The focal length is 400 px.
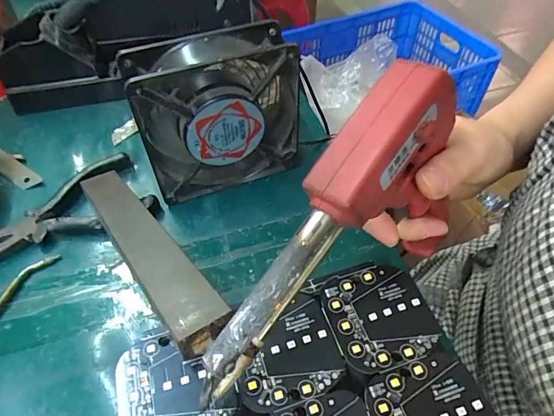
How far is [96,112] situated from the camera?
413mm

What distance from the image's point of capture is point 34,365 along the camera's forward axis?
258 mm

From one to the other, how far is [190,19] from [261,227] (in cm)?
28.7

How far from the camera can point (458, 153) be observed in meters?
0.208

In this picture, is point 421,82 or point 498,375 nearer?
point 421,82

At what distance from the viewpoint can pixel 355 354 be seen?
20.2 cm

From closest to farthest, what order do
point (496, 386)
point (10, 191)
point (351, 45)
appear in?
point (496, 386) < point (10, 191) < point (351, 45)

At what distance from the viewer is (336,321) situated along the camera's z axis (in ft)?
0.702

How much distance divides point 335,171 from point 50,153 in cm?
31.3

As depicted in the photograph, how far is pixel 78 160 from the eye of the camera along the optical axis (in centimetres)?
37.0

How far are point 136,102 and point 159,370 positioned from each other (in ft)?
0.532

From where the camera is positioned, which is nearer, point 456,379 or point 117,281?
point 456,379

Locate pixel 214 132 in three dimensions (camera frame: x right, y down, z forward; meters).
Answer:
(-0.047, -0.056, 0.300)

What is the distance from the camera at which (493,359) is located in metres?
0.303

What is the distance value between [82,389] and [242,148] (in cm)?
19.9

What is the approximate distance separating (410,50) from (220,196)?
131.5cm

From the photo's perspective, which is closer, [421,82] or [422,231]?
[421,82]

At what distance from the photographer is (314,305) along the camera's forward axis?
0.220m

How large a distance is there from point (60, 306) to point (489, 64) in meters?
1.231

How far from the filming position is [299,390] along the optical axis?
0.631ft

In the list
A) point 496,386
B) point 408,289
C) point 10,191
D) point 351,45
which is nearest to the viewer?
point 408,289

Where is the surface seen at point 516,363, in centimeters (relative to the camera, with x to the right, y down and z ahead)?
(12.1, 7.8, 20.3)

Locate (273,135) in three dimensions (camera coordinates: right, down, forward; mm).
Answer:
(-3, -64, 355)
